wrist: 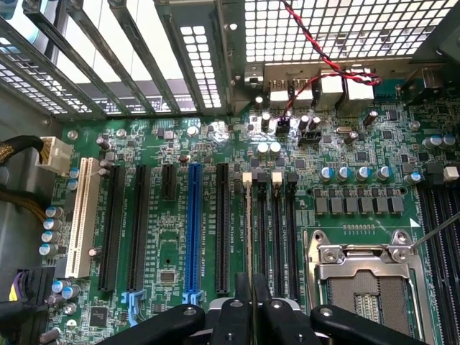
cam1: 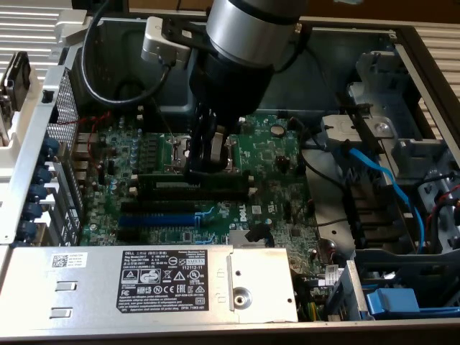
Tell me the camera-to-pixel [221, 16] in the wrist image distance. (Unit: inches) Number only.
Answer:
5.3
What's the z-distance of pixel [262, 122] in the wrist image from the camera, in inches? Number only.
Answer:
8.7
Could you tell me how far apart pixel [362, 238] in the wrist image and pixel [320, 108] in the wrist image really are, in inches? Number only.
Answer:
4.0
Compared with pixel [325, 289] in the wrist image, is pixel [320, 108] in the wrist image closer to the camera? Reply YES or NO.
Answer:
NO
